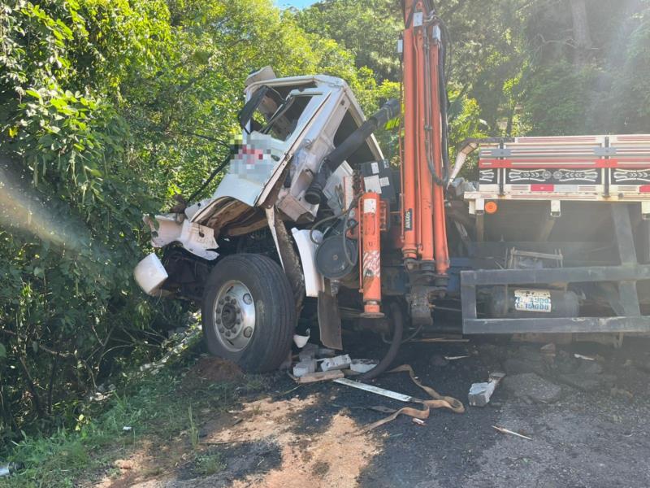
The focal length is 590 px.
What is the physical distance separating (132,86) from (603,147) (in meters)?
4.76

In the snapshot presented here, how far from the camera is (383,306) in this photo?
17.1 ft

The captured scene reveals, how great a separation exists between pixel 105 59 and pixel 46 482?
3.69 m

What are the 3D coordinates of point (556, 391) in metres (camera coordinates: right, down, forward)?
(1.66, 1.06, 4.20)

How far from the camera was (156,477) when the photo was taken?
11.3ft

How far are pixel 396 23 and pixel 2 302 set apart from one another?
15643 millimetres

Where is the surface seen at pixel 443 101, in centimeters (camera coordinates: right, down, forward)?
(98, -118, 487)

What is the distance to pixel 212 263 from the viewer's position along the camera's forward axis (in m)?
5.93

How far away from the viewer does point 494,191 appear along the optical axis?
4438 mm

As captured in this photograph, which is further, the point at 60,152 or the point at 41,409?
the point at 41,409

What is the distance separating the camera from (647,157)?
13.8ft

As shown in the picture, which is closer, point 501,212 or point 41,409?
point 501,212

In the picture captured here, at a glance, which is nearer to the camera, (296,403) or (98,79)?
(296,403)

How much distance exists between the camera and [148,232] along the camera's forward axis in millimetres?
5504

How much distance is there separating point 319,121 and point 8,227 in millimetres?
2730

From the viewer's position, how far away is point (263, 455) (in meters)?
3.62

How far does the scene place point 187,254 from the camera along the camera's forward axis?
5926 millimetres

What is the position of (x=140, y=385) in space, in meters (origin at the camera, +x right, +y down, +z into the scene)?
(-1.64, 1.26, 5.23)

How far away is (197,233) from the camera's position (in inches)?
225

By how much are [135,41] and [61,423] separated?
356cm

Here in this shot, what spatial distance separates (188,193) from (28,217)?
10.5 feet
